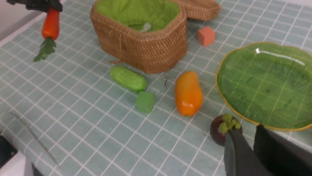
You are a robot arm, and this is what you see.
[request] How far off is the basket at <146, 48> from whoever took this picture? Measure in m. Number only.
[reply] 0.537
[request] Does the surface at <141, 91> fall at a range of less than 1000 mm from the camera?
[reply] Yes
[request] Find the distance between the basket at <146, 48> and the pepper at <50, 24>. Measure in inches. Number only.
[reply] 9.3
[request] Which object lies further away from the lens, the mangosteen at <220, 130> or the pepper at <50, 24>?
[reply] pepper
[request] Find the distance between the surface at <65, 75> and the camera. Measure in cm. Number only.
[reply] 65.6
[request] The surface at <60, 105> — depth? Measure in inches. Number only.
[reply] 23.2
